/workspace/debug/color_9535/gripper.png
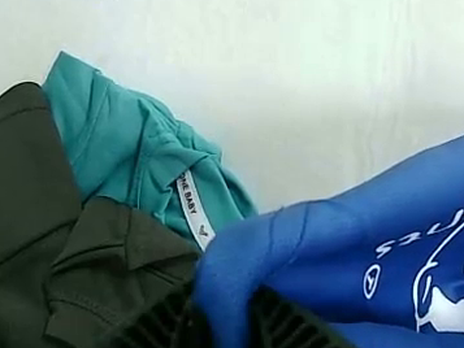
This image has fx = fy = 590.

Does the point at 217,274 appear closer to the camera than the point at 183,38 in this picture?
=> yes
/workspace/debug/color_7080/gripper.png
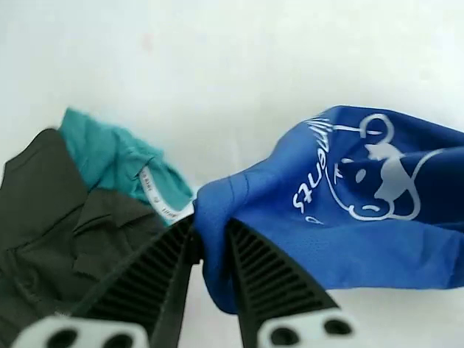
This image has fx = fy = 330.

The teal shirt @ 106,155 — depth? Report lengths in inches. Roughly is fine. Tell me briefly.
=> About 12 inches from the camera.
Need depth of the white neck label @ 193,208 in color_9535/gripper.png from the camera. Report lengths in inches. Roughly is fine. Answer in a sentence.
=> I'd say 11 inches.
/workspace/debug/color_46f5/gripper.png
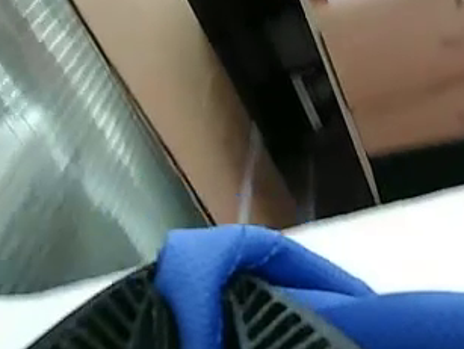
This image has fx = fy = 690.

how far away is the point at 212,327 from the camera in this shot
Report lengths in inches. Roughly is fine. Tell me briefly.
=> 5 inches.
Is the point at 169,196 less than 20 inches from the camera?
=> no
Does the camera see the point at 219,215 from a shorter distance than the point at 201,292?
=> no
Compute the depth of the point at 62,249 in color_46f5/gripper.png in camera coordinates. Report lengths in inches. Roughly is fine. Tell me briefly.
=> Approximately 34 inches.
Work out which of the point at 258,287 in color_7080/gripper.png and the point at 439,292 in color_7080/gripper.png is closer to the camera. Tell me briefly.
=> the point at 258,287 in color_7080/gripper.png
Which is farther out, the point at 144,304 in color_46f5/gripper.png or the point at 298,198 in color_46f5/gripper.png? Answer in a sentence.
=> The point at 298,198 in color_46f5/gripper.png is further away.
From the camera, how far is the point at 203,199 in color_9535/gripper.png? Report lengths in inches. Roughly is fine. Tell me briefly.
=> Approximately 11 inches.
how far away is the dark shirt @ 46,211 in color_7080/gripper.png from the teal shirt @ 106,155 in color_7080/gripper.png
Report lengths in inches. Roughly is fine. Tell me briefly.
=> About 3 inches.
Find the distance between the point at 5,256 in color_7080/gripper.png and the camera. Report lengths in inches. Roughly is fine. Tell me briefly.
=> Approximately 11 inches.
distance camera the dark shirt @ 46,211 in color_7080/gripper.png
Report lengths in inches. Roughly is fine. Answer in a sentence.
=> Its depth is about 11 inches.
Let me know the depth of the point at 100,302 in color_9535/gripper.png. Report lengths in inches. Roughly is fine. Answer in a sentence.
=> I'd estimate 11 inches.
